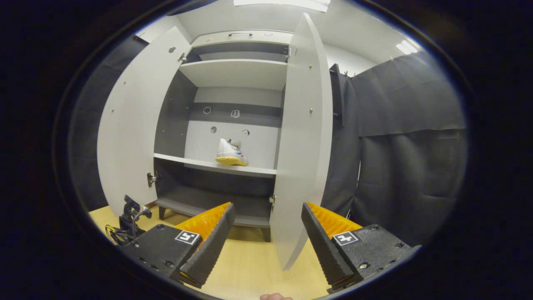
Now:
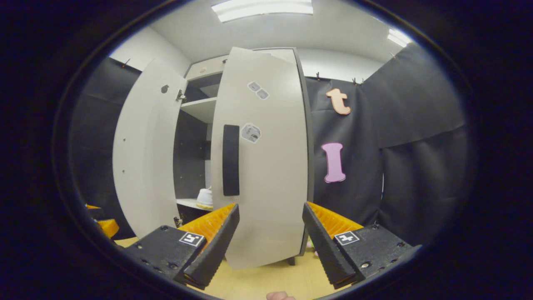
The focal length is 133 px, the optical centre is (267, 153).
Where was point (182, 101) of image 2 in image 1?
[182, 62]
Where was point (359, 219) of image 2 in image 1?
[335, 204]
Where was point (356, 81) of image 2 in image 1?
[347, 74]
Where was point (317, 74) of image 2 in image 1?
hidden
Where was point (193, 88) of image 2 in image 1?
[194, 54]
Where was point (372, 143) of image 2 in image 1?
[353, 130]
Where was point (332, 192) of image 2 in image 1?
hidden
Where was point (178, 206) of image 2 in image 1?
[154, 159]
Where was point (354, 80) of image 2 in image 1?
[346, 73]
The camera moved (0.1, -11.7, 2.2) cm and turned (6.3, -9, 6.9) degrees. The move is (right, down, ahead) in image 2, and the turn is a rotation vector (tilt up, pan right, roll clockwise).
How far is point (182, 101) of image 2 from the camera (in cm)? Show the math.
Same point in image 1: (182, 62)
Lens distortion: too large to triangulate
Depth by eye: about 45.5 cm
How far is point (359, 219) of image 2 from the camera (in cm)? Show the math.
Same point in image 1: (335, 204)
Lens distortion: too large to triangulate
Depth by eye: about 76.8 cm
